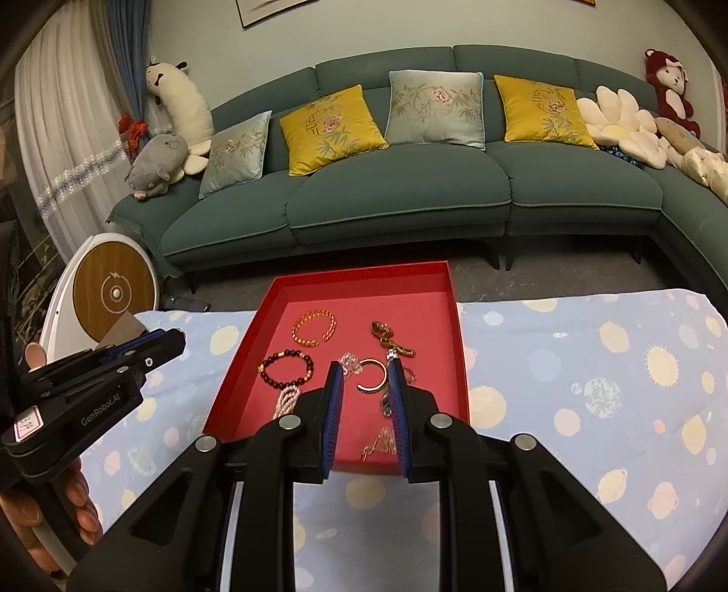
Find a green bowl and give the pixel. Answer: green bowl not found
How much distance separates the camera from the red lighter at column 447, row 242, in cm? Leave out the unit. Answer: red lighter not visible
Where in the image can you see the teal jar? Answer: not in frame
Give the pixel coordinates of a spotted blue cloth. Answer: column 592, row 374
